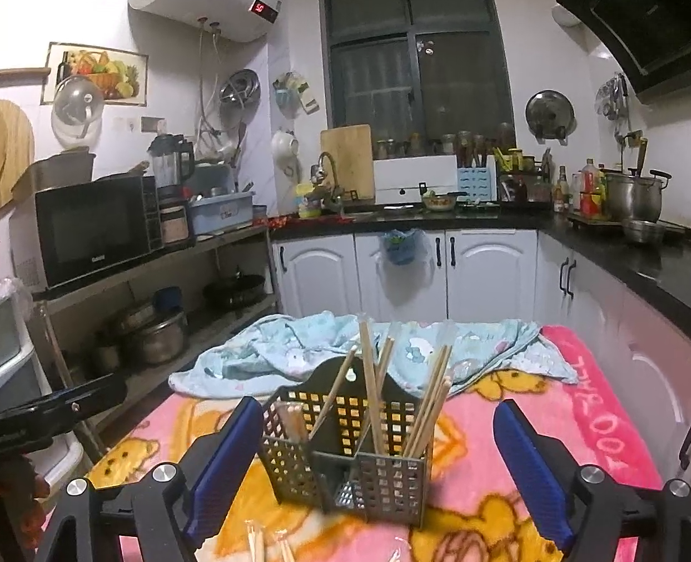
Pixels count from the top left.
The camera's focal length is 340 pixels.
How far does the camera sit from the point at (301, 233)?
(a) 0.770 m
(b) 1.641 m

b

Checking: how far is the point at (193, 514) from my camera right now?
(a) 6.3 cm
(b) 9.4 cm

a

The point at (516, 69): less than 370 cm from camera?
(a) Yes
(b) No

a

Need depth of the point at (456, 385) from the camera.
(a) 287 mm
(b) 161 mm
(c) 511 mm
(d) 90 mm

c

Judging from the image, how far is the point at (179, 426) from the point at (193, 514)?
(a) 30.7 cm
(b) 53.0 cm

b

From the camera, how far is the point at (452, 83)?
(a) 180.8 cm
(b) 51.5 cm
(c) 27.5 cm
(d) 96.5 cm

a

